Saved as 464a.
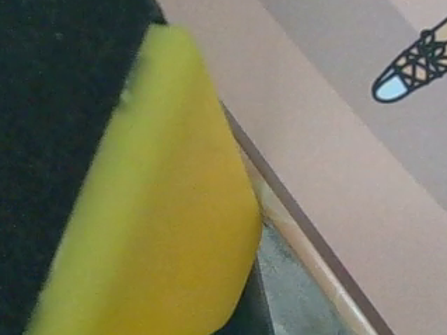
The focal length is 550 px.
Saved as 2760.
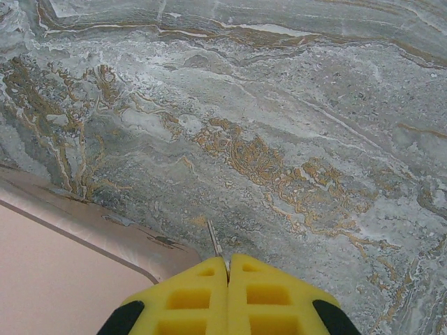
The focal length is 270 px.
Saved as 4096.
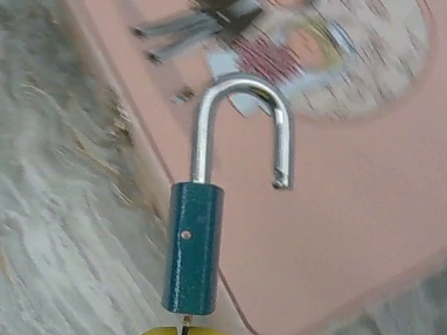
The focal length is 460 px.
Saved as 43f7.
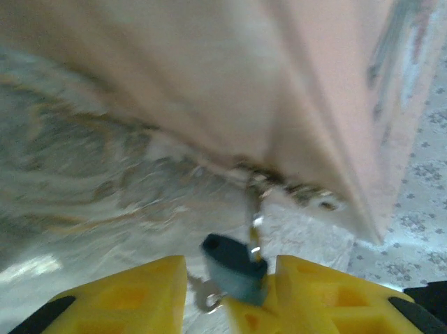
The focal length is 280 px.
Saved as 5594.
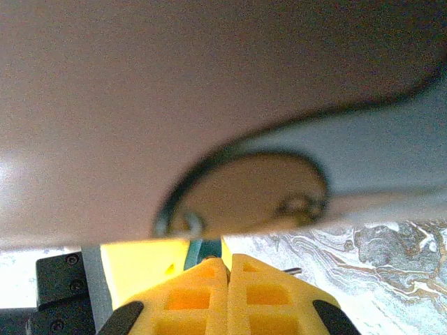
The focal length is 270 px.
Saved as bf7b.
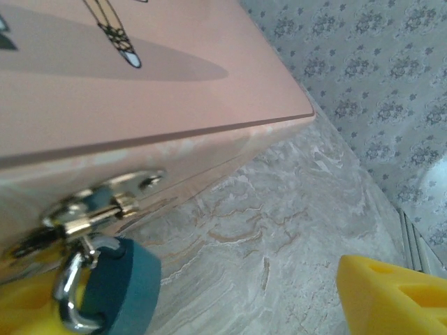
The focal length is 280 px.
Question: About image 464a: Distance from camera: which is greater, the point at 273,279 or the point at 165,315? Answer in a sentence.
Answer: The point at 273,279 is deeper.

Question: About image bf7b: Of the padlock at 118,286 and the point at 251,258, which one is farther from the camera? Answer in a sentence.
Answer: That would be the point at 251,258.

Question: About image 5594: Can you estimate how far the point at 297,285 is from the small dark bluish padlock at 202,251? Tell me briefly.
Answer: Approximately 4.1 cm.

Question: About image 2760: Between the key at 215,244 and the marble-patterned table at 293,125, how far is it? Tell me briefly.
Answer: 9.3 cm or so.

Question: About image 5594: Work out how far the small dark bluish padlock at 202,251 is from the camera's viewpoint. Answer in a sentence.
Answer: I'd say 10.1 cm.

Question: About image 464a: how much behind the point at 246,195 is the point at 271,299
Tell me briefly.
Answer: By about 8.1 cm.

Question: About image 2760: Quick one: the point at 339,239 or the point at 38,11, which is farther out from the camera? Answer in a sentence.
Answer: It's the point at 38,11.

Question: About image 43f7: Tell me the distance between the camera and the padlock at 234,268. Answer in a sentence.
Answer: The padlock at 234,268 sits about 9.1 cm away.

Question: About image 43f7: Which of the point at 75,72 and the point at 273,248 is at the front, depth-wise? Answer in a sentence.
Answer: That's the point at 75,72.

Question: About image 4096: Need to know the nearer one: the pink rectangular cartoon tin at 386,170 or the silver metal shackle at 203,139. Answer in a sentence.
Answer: It's the silver metal shackle.

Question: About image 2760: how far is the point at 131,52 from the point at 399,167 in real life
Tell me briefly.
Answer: Close to 20.2 cm.

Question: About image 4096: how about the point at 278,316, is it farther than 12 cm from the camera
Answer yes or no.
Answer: yes

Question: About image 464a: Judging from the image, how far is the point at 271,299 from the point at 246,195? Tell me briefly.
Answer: Roughly 8.8 cm in a straight line.

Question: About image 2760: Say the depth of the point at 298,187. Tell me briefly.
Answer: 17.6 cm, roughly.

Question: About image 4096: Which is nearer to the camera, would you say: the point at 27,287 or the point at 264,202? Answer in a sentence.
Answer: It looks like the point at 264,202 is nearer.

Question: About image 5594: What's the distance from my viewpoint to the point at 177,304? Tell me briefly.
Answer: About 7.2 cm.

